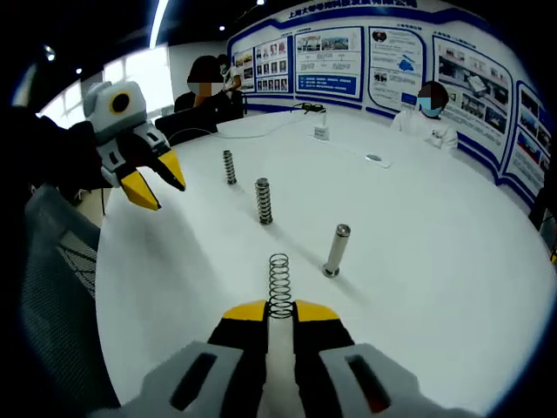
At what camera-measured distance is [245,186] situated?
0.293 m

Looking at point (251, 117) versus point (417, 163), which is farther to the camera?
point (251, 117)

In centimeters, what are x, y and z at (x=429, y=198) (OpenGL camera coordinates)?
(28.3, 3.1, -26.6)

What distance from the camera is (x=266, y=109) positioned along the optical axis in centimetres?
314.3

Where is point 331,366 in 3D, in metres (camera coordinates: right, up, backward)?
(0.017, -0.052, -0.045)

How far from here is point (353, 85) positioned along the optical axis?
170.1cm

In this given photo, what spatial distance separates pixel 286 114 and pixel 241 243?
86.3 cm

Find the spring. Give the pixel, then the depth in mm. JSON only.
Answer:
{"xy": [279, 277], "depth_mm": 167}

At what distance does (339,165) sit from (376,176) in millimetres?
79

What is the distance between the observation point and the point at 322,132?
464 millimetres

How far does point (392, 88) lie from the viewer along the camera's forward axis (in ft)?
4.458

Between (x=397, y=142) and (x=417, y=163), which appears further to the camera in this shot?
(x=397, y=142)

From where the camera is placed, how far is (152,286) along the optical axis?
14.9 centimetres

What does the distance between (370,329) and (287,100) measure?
10.619 ft

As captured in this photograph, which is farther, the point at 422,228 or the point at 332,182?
the point at 332,182

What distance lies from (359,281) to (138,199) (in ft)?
0.717

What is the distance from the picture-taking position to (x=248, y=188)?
287 millimetres

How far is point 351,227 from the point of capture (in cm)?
21.6
